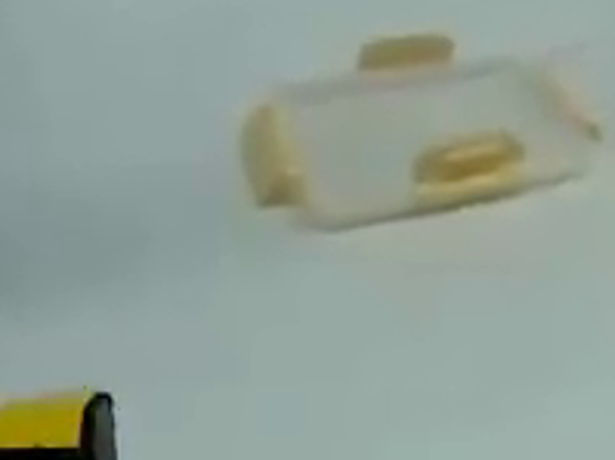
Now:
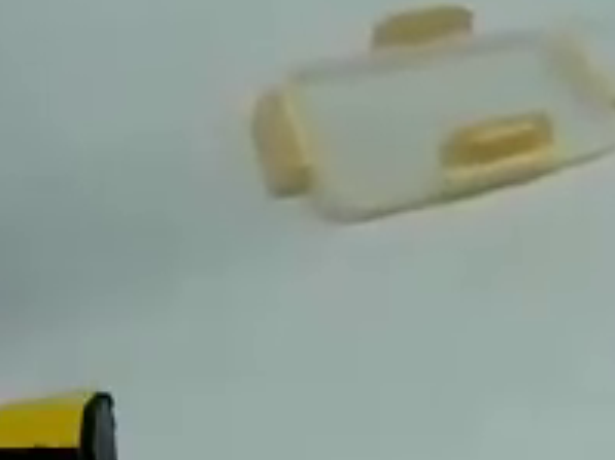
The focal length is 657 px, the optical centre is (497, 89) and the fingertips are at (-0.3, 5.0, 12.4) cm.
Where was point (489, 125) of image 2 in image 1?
[463, 144]
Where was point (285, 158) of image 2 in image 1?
[271, 170]
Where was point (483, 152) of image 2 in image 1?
[456, 170]
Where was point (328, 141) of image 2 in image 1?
[312, 155]
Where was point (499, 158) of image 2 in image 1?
[471, 176]
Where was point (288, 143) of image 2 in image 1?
[275, 156]
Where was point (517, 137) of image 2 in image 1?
[489, 156]
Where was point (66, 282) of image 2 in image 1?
[63, 278]
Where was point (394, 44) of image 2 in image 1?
[378, 68]
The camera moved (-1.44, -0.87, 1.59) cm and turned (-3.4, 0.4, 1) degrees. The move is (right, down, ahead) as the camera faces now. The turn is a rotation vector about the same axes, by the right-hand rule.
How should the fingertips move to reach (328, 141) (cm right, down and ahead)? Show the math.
Match in image 1: (312, 155)
Lens distortion: too large to triangulate
Estimated depth: about 32.6 cm
Right of the camera: about -8.6 cm
Down from the camera: about 2.6 cm
Offset = (right, down, depth) - fingertips = (-8.6, 2.6, 32.6) - (-0.3, 5.0, 12.4) = (-8.3, -2.4, 20.2) cm
Would closing now pinch that exact spot? no
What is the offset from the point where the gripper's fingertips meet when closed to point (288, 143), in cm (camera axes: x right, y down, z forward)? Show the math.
Match in image 1: (275, 156)
Lens distortion: too large to triangulate
Estimated depth: about 31.3 cm
Right of the camera: about -10.3 cm
Down from the camera: about 2.7 cm
Offset = (right, down, depth) - fingertips = (-10.3, 2.7, 31.3) - (-0.3, 5.0, 12.4) = (-10.0, -2.3, 18.9) cm
Would closing now pinch that exact spot? no
